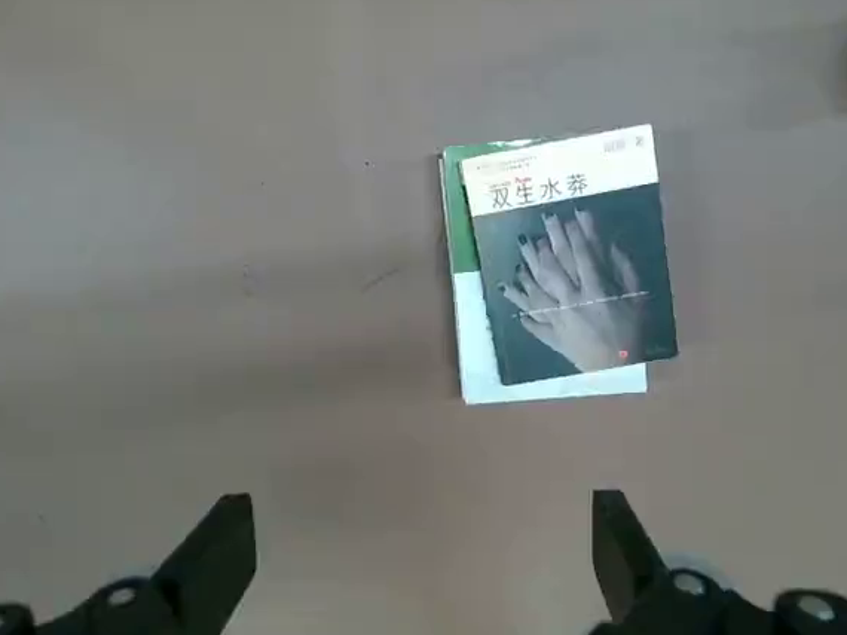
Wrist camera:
[request] How far left or right should I steer the arm to line up with the book near (568, 208)? Round it. Say it as you would aloud.
[reply] right ten centimetres
[request] Would moving the gripper 68 centimetres in its pointing direction leave it still before the book near (568, 208)? True or false?
[reply] false
[request] Please tell me if, in the camera image, the end effector must shift up or down to be aimed at the book near (568, 208).
[reply] up
